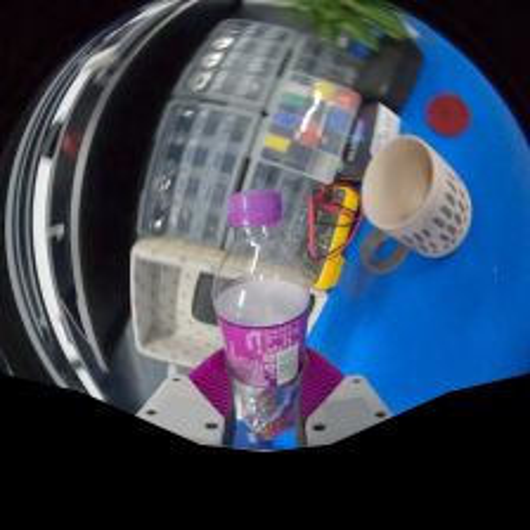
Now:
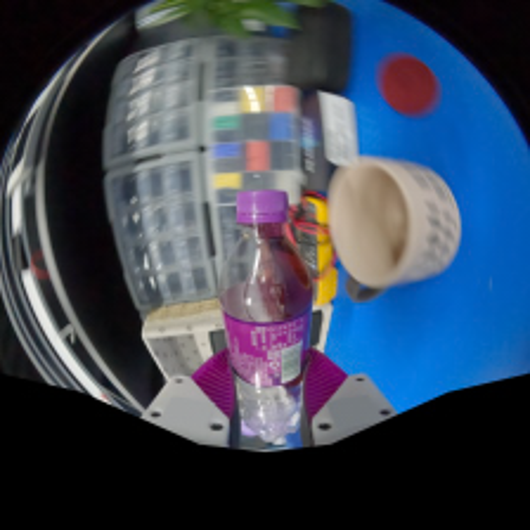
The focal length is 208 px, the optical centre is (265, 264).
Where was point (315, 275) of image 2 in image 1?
[325, 256]
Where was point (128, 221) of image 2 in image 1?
[171, 145]
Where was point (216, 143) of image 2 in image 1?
[278, 110]
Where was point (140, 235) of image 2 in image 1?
[175, 162]
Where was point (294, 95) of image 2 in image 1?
[355, 100]
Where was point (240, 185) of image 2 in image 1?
[285, 150]
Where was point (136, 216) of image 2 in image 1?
[179, 144]
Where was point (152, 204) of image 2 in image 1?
[199, 140]
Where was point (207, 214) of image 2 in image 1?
[244, 168]
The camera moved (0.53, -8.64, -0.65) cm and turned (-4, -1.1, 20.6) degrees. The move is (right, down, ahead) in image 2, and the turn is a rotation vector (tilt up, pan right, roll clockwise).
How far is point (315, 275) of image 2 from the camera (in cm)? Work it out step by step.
Same point in image 1: (325, 256)
Lens distortion: small
Corrected for the turn = (325, 256) rotated by (4, 1.1, -20.6) degrees = (320, 220)
Disparity in y = 220 - 275 = -55 px
Pixels from centre = 220 - 264 = -44 px
Depth = (focal length · move down - pixels from centre · move ahead) / disparity = (208 · (-8.64) - (-44) · (-0.65)) / (-55) = (-1797.12 - 28.6) / (-55) = -1825.72 / (-55) = 33.2 cm
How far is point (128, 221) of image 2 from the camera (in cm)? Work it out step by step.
Same point in image 1: (171, 145)
Lens distortion: too large to triangulate
Depth ≈ 29.5 cm
